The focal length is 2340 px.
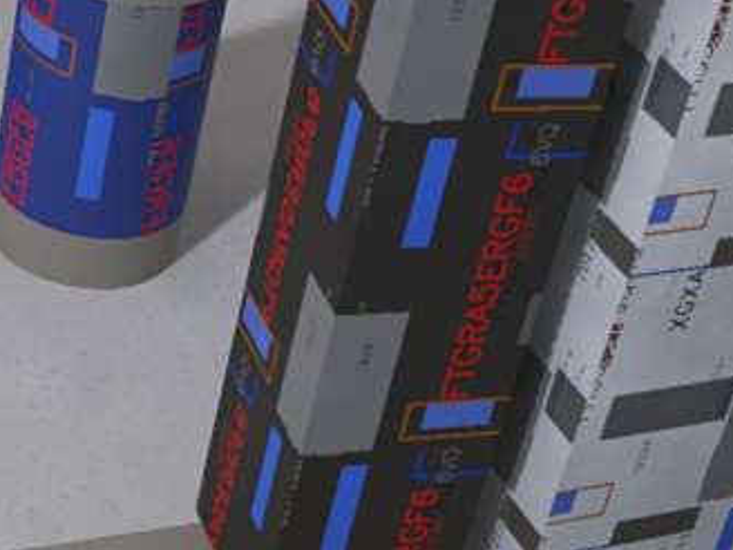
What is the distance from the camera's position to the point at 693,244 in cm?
45.3

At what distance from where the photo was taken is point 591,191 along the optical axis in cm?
45.8

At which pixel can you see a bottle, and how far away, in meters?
[119,16], 0.528 meters

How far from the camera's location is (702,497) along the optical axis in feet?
1.66

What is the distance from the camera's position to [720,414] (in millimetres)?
490

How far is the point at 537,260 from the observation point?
44.5cm
